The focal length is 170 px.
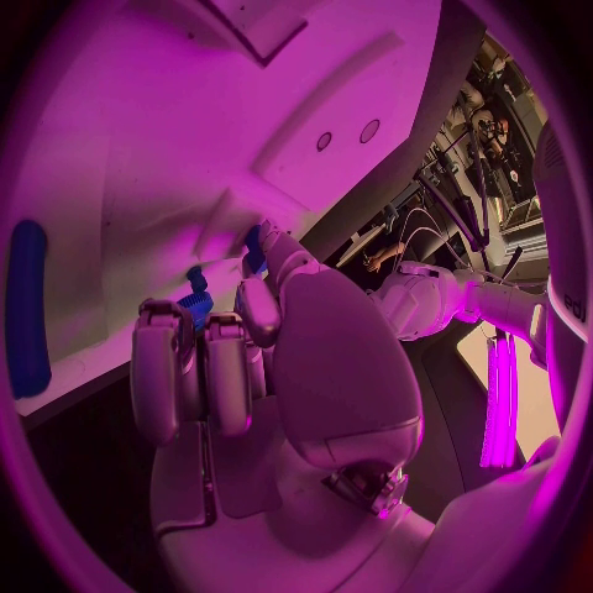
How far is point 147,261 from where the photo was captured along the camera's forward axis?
7.9 centimetres

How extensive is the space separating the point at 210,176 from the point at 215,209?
0.071 ft

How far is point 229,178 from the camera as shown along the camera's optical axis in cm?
8.0

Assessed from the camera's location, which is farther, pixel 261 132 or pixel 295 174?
pixel 295 174

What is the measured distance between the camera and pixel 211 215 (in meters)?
0.09

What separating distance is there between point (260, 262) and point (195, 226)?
0.05 m

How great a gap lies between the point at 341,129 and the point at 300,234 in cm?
13.7

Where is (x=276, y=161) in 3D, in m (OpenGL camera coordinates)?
(-0.009, 0.061, -0.083)

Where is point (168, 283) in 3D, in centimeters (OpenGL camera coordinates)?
(-9.8, 0.8, -11.1)

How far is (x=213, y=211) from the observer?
9.1 centimetres

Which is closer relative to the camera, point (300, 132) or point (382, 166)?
point (300, 132)

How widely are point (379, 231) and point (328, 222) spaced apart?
139.8 cm

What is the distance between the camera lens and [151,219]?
6.2cm

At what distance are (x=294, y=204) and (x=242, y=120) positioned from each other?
0.09 m

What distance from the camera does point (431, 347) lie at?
6.493 feet

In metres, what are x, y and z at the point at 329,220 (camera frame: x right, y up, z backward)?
(0.062, 0.100, -0.262)

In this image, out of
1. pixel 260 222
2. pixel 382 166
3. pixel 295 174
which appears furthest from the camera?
pixel 382 166

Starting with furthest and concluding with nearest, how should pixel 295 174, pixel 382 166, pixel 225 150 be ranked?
pixel 382 166 → pixel 295 174 → pixel 225 150

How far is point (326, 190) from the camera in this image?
150 mm

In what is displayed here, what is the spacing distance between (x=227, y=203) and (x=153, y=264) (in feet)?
0.19

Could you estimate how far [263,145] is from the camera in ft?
0.25

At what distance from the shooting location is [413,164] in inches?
11.77

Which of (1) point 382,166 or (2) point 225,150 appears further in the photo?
(1) point 382,166
